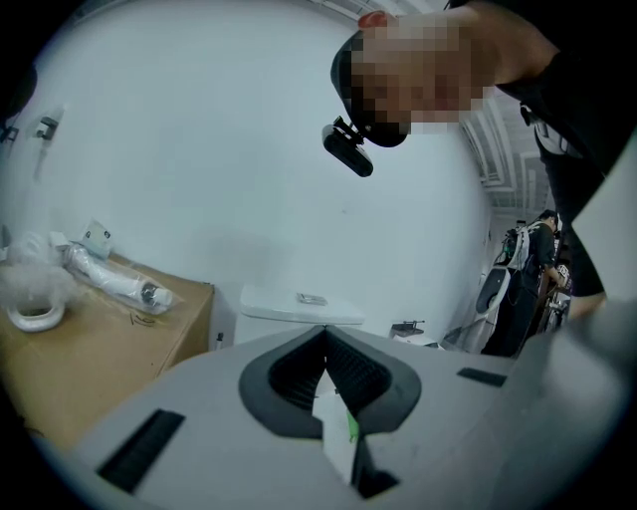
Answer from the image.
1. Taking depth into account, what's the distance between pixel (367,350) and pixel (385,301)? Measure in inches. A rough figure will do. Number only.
31
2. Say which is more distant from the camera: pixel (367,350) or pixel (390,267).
pixel (390,267)
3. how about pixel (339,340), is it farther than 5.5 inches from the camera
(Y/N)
N.
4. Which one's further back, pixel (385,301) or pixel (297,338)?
pixel (385,301)
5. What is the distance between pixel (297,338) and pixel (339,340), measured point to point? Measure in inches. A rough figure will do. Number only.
1
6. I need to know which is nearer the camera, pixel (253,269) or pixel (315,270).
pixel (253,269)
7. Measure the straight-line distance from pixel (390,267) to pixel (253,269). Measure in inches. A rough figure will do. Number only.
25
